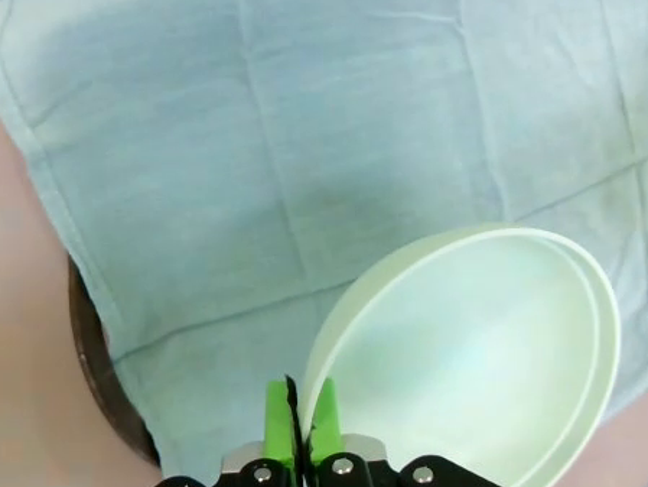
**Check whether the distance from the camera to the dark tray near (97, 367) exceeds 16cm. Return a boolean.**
True

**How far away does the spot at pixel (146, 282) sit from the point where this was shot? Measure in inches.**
8.2in

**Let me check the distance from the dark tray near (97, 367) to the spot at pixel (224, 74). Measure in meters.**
0.140m

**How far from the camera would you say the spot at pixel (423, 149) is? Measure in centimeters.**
24.6cm

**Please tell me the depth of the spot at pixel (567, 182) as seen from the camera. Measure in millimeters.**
284mm

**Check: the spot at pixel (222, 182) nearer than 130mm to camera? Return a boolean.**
False

